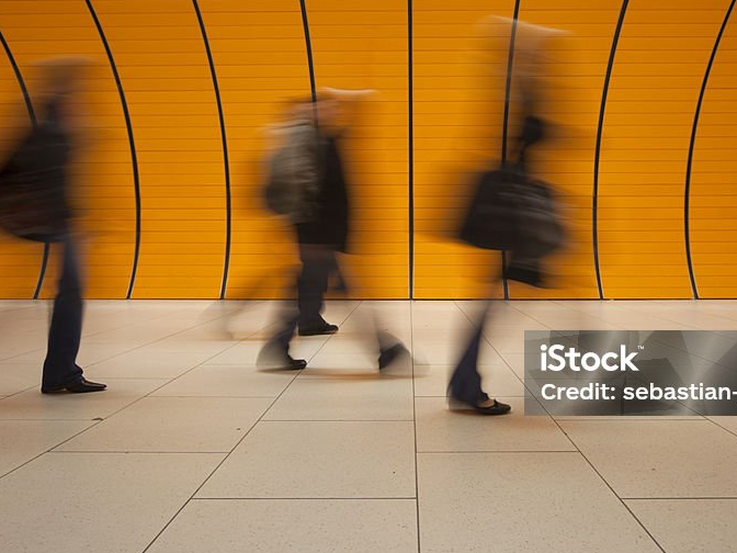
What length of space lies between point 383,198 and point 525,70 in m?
7.51

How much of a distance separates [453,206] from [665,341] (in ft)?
12.0

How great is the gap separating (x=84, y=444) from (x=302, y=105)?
10.4 ft

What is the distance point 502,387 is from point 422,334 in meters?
2.92

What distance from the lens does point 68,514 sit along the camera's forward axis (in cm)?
279

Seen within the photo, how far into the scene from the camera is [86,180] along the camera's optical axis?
5.21 metres

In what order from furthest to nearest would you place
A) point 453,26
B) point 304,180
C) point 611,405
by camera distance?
point 453,26, point 304,180, point 611,405

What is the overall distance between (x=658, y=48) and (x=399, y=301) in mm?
6006

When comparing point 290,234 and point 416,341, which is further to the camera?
point 416,341

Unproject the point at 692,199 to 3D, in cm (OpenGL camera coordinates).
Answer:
(563, 134, -1117)

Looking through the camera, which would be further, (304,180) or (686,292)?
(686,292)

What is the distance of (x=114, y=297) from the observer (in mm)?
12109

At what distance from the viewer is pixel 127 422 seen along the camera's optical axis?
4.16m

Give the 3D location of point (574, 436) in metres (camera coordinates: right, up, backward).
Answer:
(1.18, -0.91, -3.78)

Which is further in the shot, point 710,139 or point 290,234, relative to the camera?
point 710,139

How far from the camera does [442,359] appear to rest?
6.27 m

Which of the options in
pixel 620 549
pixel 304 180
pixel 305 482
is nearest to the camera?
pixel 620 549

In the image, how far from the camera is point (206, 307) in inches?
435

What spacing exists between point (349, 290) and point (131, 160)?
23.9 ft

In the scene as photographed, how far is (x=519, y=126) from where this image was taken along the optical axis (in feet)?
13.6

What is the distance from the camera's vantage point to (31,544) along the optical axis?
8.26ft

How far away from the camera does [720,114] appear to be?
35.2 feet

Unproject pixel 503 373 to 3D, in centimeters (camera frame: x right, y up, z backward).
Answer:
(114, -81, -557)
